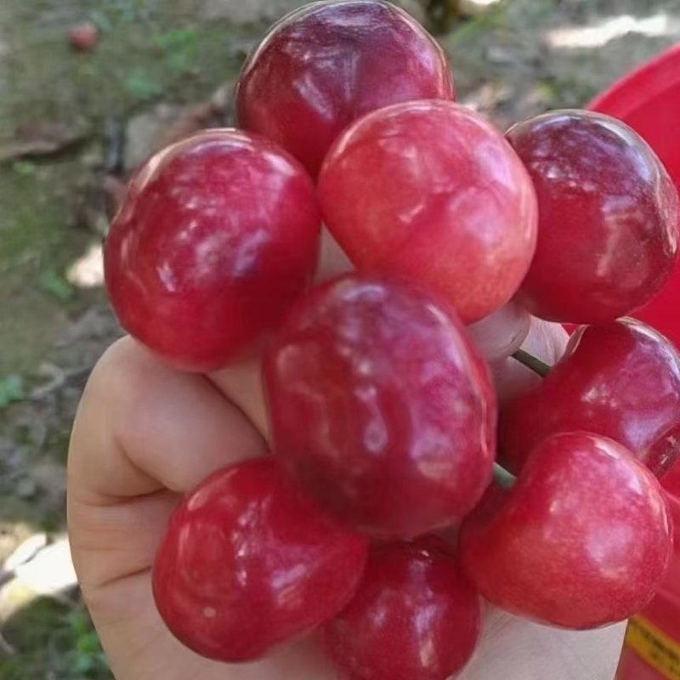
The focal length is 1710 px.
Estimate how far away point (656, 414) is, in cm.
22.2
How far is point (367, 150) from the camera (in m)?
0.19
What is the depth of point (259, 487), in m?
0.20
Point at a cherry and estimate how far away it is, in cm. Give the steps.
Position in the image: (381, 407)
Edges: (322, 287), (439, 524)
Apparent size = √((439 − 322)² + (524 − 287)²) = 264 px
Real size ≈ 2.8 cm
Distance from the camera = focal length × real size / apparent size = 1710 × 2.8 / 264 = 18.1 cm
